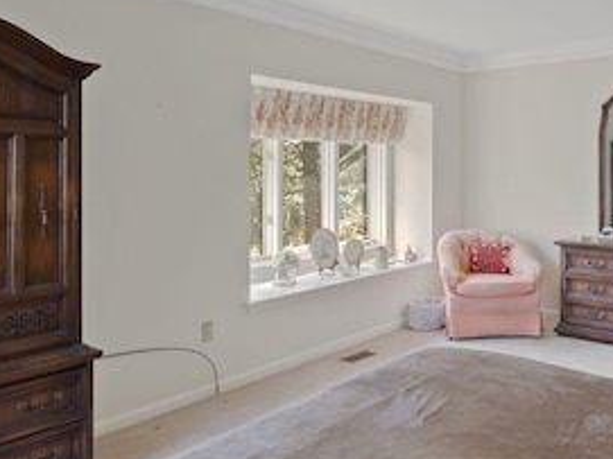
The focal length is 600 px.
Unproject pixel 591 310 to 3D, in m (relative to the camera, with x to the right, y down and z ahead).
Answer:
(2.27, 0.65, 4.49)

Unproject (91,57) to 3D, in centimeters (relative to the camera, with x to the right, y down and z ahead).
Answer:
(-105, -89, 318)

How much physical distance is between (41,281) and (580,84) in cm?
424

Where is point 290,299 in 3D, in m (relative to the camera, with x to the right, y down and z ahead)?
(-0.07, 0.46, 4.23)

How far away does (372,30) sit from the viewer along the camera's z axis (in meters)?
4.47

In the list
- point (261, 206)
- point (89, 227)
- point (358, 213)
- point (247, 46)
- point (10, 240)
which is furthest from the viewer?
point (358, 213)

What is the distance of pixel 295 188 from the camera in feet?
15.5

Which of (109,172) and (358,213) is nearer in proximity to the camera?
(109,172)

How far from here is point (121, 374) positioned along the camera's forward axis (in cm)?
342

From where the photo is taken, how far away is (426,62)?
510 cm

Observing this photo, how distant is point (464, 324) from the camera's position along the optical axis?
15.3 ft

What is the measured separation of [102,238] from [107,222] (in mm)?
83

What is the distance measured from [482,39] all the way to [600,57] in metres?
1.03

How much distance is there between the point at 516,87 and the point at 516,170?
2.56 feet

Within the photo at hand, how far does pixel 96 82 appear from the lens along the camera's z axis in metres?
3.20

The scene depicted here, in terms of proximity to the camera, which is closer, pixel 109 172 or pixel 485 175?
pixel 109 172

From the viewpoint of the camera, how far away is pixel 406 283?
17.1 feet

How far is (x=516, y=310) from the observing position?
4.61 m

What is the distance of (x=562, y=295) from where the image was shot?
15.3 feet

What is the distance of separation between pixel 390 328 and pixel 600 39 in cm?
298

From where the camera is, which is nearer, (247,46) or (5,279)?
(5,279)

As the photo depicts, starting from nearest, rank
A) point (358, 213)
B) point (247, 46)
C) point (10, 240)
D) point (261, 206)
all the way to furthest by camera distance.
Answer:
point (10, 240), point (247, 46), point (261, 206), point (358, 213)

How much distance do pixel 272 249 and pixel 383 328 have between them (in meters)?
1.18
